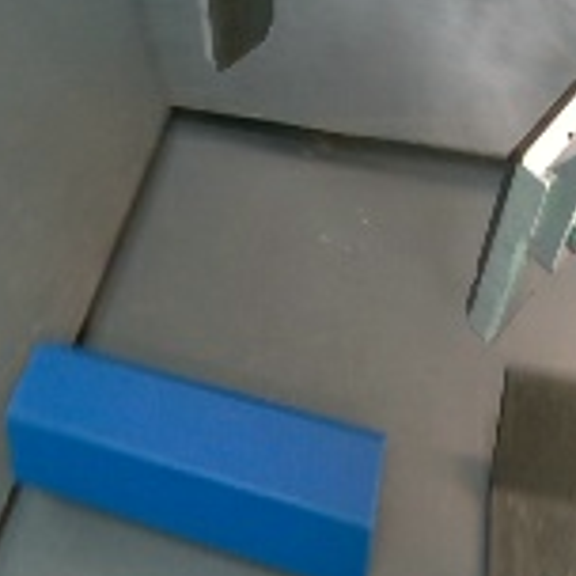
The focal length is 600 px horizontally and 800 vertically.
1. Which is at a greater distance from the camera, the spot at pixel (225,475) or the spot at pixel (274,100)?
My answer is the spot at pixel (274,100).
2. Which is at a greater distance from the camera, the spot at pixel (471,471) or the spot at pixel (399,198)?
My answer is the spot at pixel (399,198).
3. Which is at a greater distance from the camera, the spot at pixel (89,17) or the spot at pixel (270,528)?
My answer is the spot at pixel (89,17).
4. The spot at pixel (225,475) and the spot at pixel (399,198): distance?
Looks like 16.9 cm.
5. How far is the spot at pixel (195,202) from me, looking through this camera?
About 34.6 cm from the camera.
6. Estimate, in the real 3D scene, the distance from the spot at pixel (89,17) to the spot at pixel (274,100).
Estimated: 11.1 cm.
